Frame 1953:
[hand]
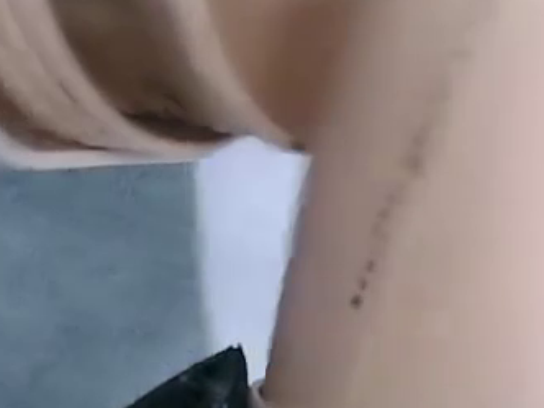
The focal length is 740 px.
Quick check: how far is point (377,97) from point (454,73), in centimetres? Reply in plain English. That's roughly 1.1 centimeters.
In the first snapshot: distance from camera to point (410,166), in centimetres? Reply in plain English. Roughly 9.7 centimeters.
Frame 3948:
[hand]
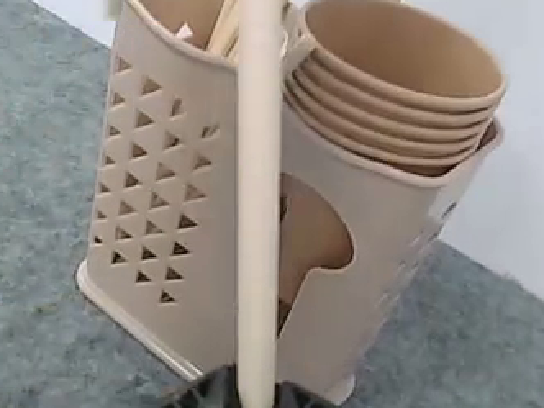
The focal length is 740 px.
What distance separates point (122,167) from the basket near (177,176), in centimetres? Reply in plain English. 3.1 centimeters or so.
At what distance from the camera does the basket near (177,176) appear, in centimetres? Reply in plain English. Estimated at 29.3 centimeters.
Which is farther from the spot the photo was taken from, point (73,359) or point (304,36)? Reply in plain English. I'd go with point (73,359).
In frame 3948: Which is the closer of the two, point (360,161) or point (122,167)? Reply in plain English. Point (360,161) is closest.
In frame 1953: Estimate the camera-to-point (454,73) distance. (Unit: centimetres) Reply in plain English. Approximately 9.7 centimeters.
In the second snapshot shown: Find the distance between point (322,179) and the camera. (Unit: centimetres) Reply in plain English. Somewhere near 25.5 centimeters.
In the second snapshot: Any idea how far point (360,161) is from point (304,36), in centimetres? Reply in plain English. Straight line: 4.4 centimeters.
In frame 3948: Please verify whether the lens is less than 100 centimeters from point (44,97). yes
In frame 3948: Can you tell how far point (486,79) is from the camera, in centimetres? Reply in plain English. Maybe 27.2 centimeters.
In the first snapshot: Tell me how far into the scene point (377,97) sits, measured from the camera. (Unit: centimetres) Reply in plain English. Around 10.2 centimeters.
